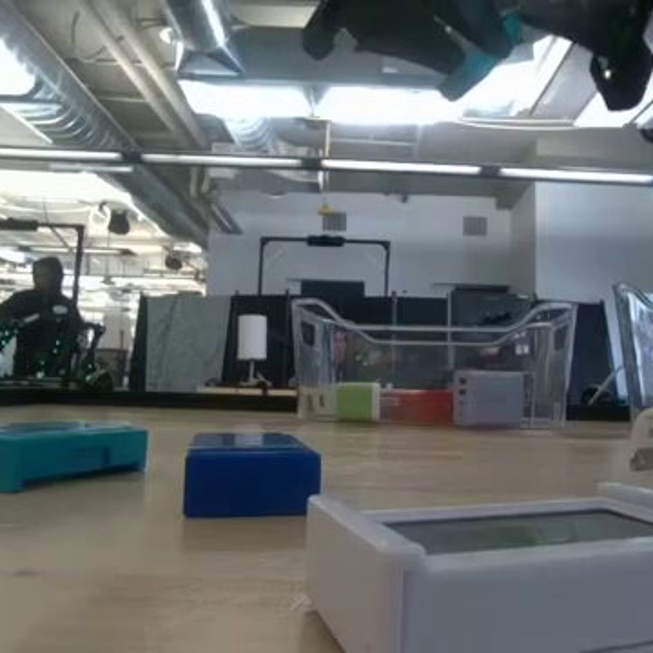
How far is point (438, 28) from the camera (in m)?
0.392
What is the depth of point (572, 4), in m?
0.403
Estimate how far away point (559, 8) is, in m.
0.399
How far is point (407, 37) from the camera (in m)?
0.382
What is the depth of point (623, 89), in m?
0.415
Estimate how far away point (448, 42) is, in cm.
39.5
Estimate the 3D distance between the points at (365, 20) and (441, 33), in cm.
5.3
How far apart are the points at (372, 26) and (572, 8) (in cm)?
13.9
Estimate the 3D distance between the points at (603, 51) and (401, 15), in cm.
13.7
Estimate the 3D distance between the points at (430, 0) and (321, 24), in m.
0.090
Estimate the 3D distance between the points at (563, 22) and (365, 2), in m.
0.131
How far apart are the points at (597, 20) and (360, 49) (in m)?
0.158
